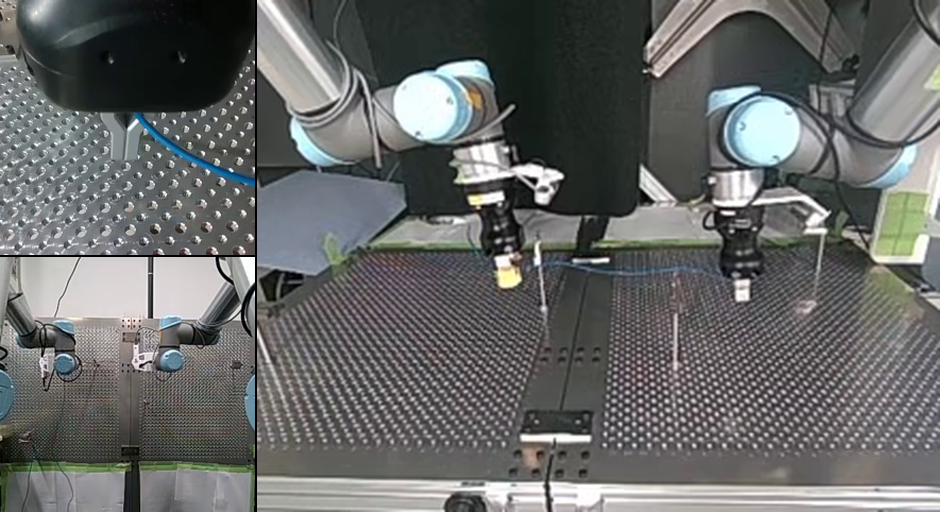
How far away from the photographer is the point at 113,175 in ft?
0.96

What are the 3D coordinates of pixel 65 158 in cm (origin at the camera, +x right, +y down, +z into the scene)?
(-6.0, 3.0, 30.6)

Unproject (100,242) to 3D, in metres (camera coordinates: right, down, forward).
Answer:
(-0.022, 0.092, 0.256)

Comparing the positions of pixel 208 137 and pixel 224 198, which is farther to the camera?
pixel 208 137

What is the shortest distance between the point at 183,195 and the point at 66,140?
124mm

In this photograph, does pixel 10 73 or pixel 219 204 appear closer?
pixel 219 204

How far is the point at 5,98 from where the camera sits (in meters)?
0.36

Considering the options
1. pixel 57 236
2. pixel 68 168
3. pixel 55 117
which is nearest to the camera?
pixel 57 236

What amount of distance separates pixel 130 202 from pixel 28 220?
0.291ft

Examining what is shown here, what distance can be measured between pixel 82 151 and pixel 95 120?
0.04 m

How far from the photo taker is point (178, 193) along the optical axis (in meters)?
0.28

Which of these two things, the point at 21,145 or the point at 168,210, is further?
the point at 21,145

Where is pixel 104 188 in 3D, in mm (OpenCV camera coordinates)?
(-21, 55, 290)

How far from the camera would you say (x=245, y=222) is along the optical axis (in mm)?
265

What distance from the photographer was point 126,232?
0.870 ft

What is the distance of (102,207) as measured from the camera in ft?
0.91

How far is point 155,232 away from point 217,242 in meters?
0.05

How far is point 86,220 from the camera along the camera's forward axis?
268 mm

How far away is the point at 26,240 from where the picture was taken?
25.7 cm

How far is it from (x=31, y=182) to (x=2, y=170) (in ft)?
0.11

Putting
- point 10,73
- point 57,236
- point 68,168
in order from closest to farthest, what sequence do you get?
1. point 57,236
2. point 68,168
3. point 10,73

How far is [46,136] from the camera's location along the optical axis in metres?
0.33

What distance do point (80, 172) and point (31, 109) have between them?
103 millimetres
